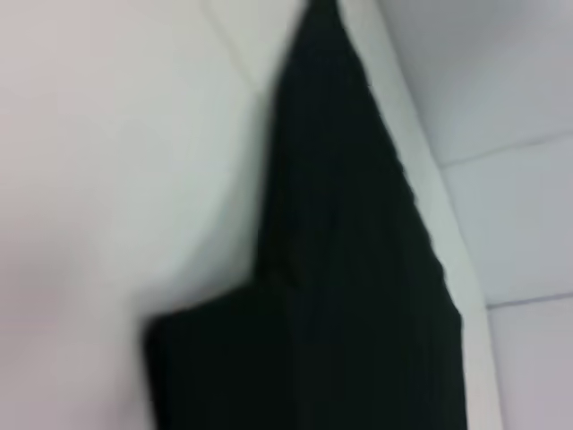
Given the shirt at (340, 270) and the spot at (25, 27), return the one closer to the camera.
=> The nearer one is the spot at (25, 27).
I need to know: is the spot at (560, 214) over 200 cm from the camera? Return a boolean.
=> false
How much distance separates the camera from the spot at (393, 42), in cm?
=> The spot at (393, 42) sits about 86.6 cm away.
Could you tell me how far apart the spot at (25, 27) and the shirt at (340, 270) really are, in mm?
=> roughly 258 mm
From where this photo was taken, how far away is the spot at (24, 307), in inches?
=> It's 5.9 in away.
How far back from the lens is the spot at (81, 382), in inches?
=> I'd estimate 6.4 in.
